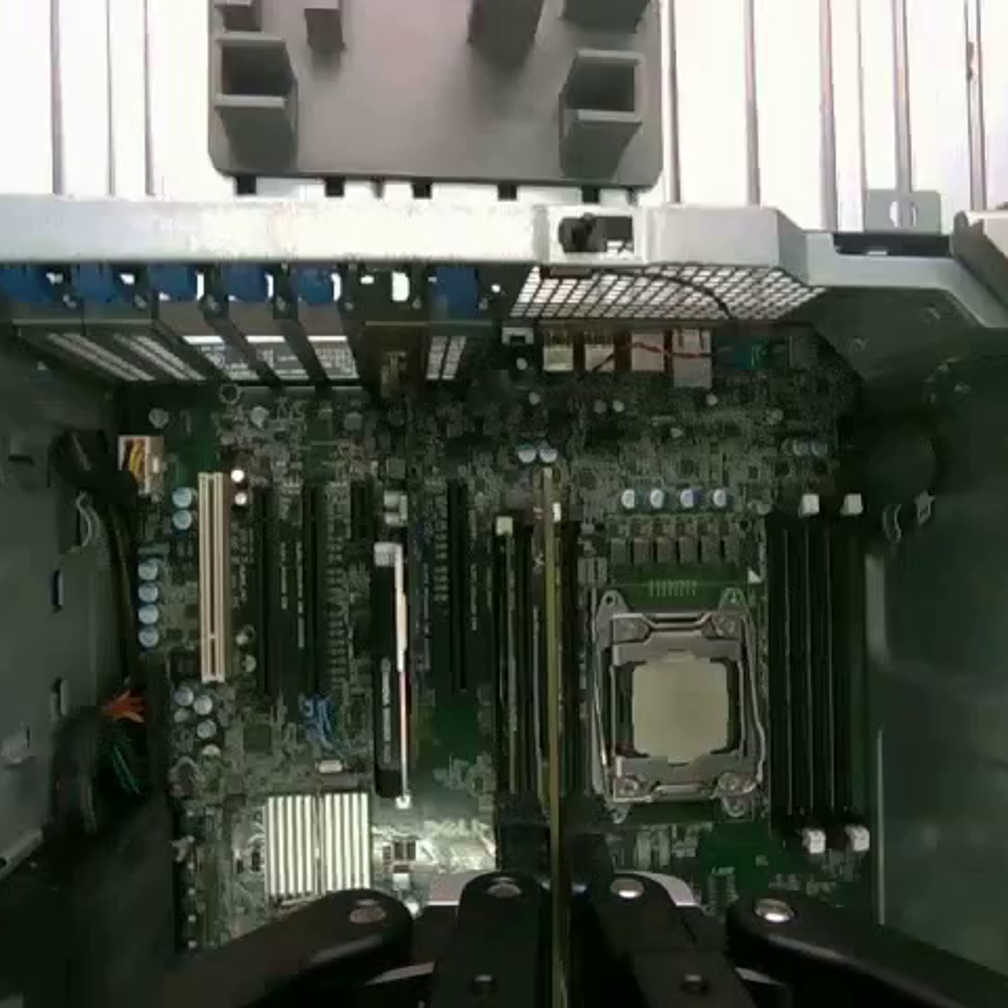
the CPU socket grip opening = 7.3 centimetres.
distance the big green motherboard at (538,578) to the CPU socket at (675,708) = 8.3 centimetres.
